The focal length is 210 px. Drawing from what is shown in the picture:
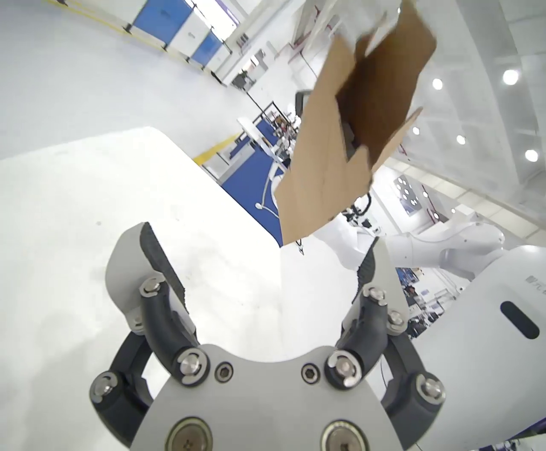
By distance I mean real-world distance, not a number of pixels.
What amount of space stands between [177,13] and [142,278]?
5.680m

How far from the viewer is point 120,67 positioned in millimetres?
2248

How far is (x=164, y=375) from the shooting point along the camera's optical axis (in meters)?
0.254

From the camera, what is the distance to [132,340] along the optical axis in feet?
0.259

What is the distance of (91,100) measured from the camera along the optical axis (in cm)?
153.5

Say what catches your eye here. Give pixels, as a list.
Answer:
- carton (336, 162)

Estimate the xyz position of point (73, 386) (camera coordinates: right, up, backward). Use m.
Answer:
(-0.193, -0.155, -0.183)

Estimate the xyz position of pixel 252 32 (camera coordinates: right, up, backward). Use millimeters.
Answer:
(-343, 5142, -5018)

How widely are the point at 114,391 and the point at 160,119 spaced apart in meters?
2.783

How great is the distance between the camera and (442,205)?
19.295ft

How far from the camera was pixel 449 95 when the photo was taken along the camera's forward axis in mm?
3902

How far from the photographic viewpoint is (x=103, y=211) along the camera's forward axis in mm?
327

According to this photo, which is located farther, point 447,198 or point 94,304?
point 447,198

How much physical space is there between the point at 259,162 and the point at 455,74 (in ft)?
16.301

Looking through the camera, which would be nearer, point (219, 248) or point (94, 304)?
point (94, 304)

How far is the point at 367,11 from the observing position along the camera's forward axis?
3935 millimetres

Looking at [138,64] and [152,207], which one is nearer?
[152,207]

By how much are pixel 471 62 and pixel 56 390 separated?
558.5cm
